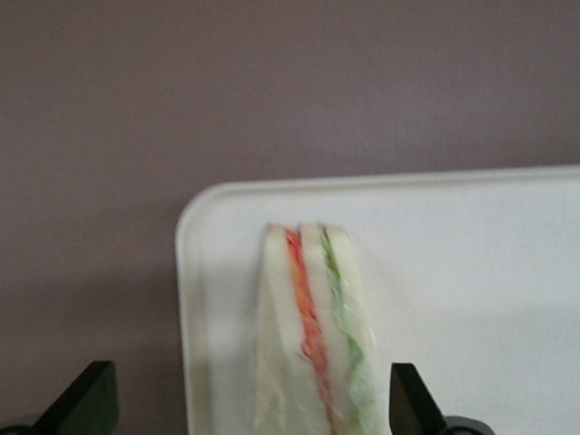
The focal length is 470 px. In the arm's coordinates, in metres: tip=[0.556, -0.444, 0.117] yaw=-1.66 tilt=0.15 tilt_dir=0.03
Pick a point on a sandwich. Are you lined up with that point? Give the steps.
Sandwich: pixel (312, 372)
Spot straight below the gripper: (266, 332)
Gap right in the image ≈ 0.021 m
Gap up in the image ≈ -0.012 m
Image right, in the arm's axes = (cos(yaw), sin(yaw)) = (cos(-1.66), sin(-1.66)) = (-0.089, -0.996)
Image up, in the arm's axes = (-sin(yaw), cos(yaw)) = (0.996, -0.089)
Move = gap right * image right + gap up * image up = 0.021 * (-0.089, -0.996) + (-0.012) * (0.996, -0.089) = (-0.014, -0.020) m
Target = tip + move = (0.556, -0.444) + (-0.014, -0.020) = (0.542, -0.464) m
Length of the move = sqrt((-0.014)^2 + (-0.020)^2) = 0.024 m
Lined up (within 0.02 m)? 0.024 >= 0.02, so no
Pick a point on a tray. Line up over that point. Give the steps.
Tray: pixel (527, 288)
Spot straight below the gripper: (266, 332)
Gap right in the image ≈ 0.153 m
Gap up in the image ≈ 0.009 m
Image right, in the arm's axes = (cos(yaw), sin(yaw)) = (cos(-1.66), sin(-1.66)) = (-0.089, -0.996)
Image up, in the arm's axes = (-sin(yaw), cos(yaw)) = (0.996, -0.089)
Move = gap right * image right + gap up * image up = 0.153 * (-0.089, -0.996) + 0.009 * (0.996, -0.089) = (-0.005, -0.153) m
Target = tip + move = (0.556, -0.444) + (-0.005, -0.153) = (0.551, -0.597) m
Length of the move = sqrt((-0.005)^2 + (-0.153)^2) = 0.153 m
Lined up before moving (within 0.02 m)? 0.153 >= 0.02, so no
